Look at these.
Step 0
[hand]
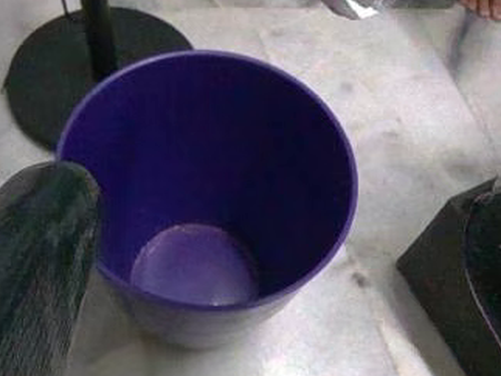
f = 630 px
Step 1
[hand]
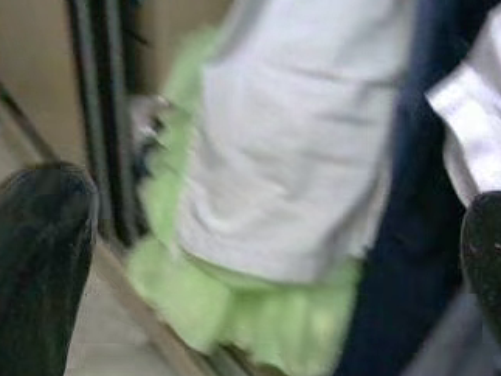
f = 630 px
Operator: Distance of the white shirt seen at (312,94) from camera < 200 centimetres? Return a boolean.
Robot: true
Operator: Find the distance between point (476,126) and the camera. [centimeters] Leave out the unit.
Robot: 44.1
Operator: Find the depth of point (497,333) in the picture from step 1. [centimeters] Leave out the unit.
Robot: 9.6
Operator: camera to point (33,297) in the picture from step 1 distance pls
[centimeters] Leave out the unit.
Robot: 7.2
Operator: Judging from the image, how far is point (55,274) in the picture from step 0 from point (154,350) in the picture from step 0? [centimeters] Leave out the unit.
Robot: 74.7
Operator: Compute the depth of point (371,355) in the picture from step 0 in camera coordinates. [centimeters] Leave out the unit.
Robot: 82.2
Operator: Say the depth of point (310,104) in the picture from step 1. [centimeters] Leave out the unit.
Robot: 65.5
